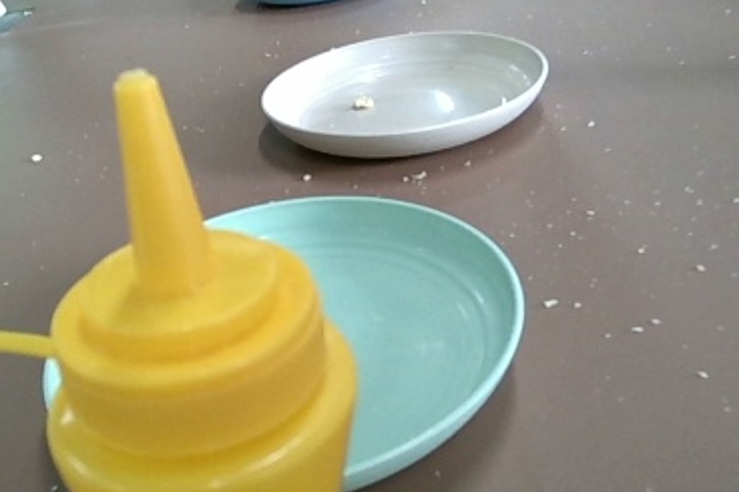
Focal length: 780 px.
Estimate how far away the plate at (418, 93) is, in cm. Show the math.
True size ≈ 19.0 cm
Edges: (267, 114), (547, 74)
Size in pixels = √((547 − 267)² + (114 − 74)²) = 283 px
Distance = focal length × true size / size in pixels = 780 × 19.0 / 283 = 52.4 cm
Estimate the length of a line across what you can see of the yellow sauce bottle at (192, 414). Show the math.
True size ≈ 3.5 cm
Edges: (57, 397), (346, 434)
Size in pixels = √((346 − 57)² + (434 − 397)²) = 291 px
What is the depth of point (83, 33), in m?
0.937
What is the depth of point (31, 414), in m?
0.338
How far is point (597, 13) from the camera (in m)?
0.682
